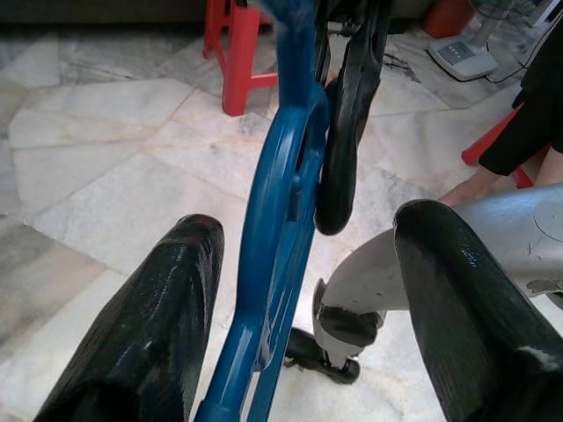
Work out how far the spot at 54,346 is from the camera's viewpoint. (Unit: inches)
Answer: 28.7 in.
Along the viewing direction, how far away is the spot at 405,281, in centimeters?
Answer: 9.4 cm.
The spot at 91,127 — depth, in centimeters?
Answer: 101.4 cm.
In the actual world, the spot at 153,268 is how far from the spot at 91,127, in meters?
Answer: 1.103 m.
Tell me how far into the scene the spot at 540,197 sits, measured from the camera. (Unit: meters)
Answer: 0.255 m.
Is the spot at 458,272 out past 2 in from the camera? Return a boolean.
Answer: True
